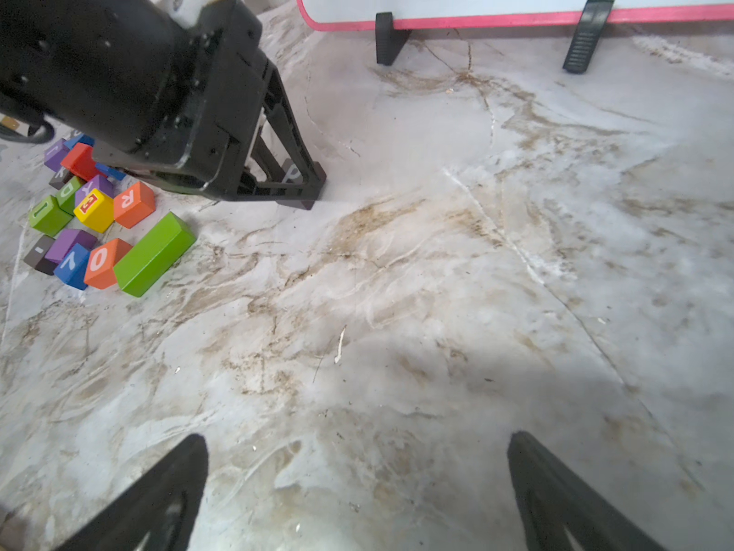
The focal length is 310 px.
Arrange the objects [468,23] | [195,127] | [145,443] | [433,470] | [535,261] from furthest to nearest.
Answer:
[468,23] → [145,443] → [535,261] → [433,470] → [195,127]

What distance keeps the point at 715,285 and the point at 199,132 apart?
0.681 feet

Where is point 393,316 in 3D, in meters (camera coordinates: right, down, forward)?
(0.014, 0.020, 0.164)

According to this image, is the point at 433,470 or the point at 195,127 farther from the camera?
the point at 433,470

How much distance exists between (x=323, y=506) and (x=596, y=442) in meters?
0.113

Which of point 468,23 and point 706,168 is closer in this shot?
point 706,168

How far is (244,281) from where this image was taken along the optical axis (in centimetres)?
20.7

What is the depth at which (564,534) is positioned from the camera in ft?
0.267

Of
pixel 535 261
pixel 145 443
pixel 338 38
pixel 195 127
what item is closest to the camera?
pixel 195 127

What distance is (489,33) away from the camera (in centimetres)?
23.3

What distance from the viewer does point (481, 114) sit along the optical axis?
20.3cm

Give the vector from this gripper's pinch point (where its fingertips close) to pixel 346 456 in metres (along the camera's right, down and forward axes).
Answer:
(-0.008, 0.027, 0.047)

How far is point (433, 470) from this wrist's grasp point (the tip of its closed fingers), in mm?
53

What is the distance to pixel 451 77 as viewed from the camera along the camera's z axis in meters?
0.227

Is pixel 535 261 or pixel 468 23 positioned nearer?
pixel 535 261

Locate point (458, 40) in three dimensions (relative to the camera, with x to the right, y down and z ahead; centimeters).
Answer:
(7.1, -17.0, 24.1)

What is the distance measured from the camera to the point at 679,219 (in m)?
0.142

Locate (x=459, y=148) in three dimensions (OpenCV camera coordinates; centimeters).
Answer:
(5.8, -7.5, 19.7)

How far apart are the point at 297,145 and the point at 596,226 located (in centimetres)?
15.7

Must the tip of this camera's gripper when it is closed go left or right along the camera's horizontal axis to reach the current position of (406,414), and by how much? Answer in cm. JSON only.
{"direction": "right", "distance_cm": 2.0}

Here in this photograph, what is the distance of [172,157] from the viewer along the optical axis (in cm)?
11.2

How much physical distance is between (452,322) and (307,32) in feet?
1.077

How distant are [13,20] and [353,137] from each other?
176mm

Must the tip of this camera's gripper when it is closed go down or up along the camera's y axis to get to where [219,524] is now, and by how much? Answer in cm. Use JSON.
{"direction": "down", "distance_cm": 6.1}

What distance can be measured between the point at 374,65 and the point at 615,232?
217 millimetres

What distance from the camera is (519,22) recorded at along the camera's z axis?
7.87 inches

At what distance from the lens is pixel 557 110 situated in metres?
0.186
